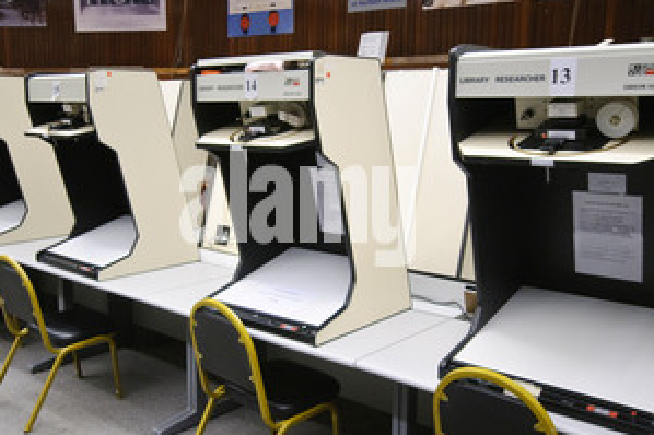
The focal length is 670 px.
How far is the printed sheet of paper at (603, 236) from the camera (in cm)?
200.0
